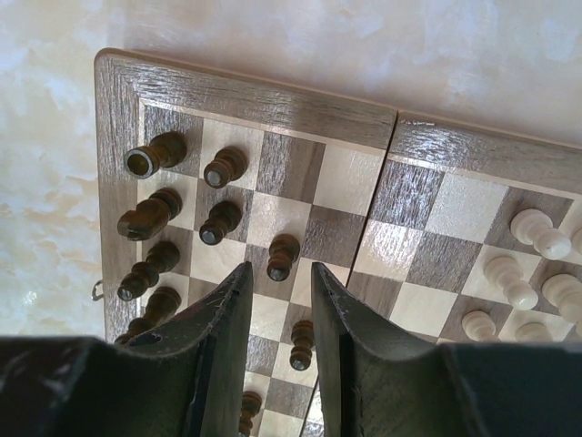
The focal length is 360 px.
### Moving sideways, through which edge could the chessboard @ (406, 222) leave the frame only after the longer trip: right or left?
left

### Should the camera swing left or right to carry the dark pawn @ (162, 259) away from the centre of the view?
right

